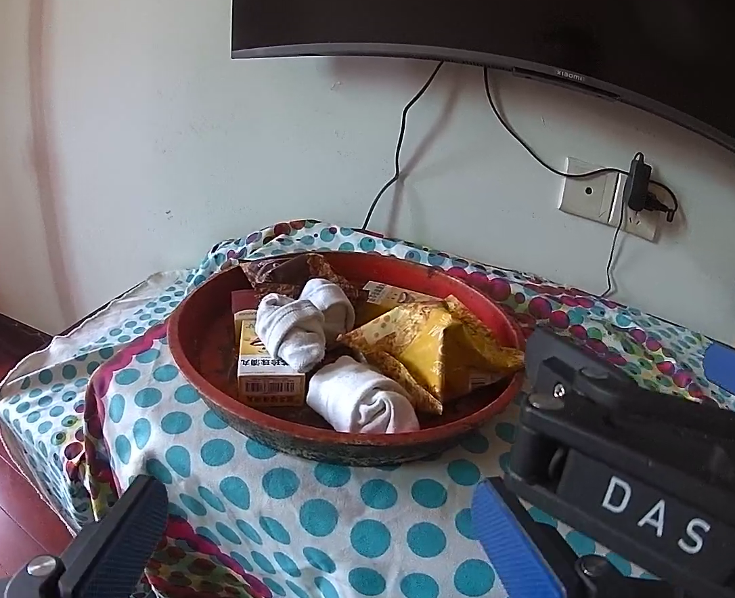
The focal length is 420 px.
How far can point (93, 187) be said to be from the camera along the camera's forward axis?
0.853 meters

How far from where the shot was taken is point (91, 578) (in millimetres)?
56

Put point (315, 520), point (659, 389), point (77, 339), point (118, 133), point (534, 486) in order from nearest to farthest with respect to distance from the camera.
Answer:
point (534, 486) → point (315, 520) → point (659, 389) → point (77, 339) → point (118, 133)

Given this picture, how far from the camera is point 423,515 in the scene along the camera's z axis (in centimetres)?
23.1

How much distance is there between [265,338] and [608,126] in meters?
0.570

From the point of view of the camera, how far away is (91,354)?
54.3 centimetres

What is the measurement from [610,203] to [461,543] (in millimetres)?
547

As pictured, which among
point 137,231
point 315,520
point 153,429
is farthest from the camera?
point 137,231

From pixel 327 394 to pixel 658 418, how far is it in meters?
0.237

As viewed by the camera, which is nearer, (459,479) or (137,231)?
(459,479)

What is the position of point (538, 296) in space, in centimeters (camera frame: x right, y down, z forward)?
(22.5, -0.9, 51.6)

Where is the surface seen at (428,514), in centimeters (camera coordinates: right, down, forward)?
(4.1, 13.2, 23.3)

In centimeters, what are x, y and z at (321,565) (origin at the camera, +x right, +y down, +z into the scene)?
(-2.6, 16.9, 22.5)

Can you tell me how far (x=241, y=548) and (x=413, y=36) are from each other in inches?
23.39

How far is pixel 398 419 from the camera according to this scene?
10.12 inches

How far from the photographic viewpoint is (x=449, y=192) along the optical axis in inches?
24.98

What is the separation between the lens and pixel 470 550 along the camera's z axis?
0.686ft

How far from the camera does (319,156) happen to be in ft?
2.213

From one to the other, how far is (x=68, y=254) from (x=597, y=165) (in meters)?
1.287

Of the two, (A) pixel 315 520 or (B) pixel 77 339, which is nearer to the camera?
(A) pixel 315 520

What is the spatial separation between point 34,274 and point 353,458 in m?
1.411

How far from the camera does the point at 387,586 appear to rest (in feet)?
0.681

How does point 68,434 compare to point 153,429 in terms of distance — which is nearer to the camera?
point 153,429
